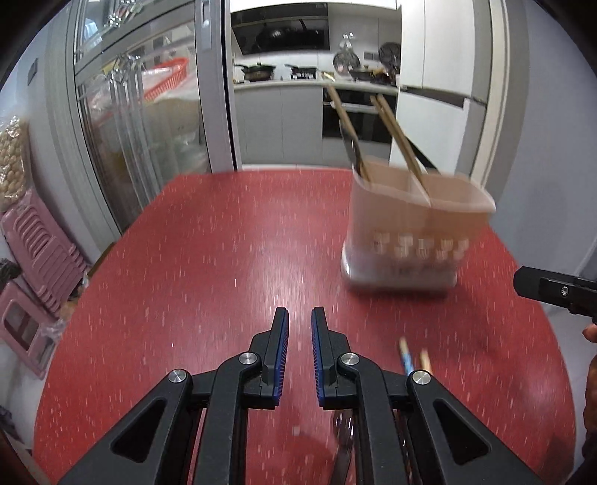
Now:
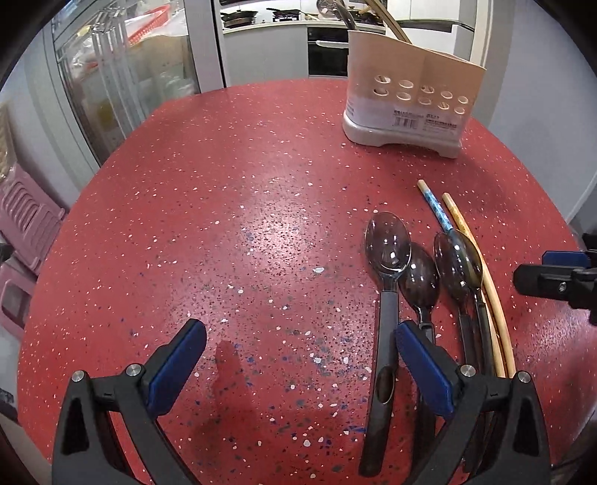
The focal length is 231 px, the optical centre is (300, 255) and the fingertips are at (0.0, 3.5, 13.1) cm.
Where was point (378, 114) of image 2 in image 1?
[373, 268]
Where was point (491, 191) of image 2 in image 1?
[475, 328]
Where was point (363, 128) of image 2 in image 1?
[357, 279]
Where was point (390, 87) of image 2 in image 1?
[388, 243]
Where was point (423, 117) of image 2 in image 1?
[419, 267]
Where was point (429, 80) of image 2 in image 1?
[430, 229]
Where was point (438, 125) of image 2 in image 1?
[434, 269]
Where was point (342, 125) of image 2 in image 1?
[340, 259]
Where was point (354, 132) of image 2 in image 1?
[349, 281]
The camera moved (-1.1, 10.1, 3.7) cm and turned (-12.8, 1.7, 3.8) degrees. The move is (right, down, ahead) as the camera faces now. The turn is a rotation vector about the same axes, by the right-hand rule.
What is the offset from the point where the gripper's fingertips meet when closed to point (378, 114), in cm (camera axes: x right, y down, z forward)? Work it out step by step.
Match in image 1: (373, 268)
Lens distortion: too large to triangulate
Depth by eye ≈ 20.1 cm
Right of the camera ≈ 8.2 cm
Down from the camera ≈ -14.9 cm
From the fingertips = (right, down, depth) - fingertips = (8.2, -14.9, 20.1) - (0.0, 3.5, 13.1) = (8.2, -18.4, 7.0) cm
Between the fingers? no
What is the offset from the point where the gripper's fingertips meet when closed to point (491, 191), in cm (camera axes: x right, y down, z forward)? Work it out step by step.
Match in image 1: (475, 328)
Lens distortion: too large to triangulate
Depth by eye ≈ 19.3 cm
Right of the camera ≈ 22.2 cm
Down from the camera ≈ -7.4 cm
From the fingertips = (right, down, depth) - fingertips = (22.2, -7.4, 19.3) - (0.0, 3.5, 13.1) = (22.2, -10.9, 6.2) cm
Between the fingers? no
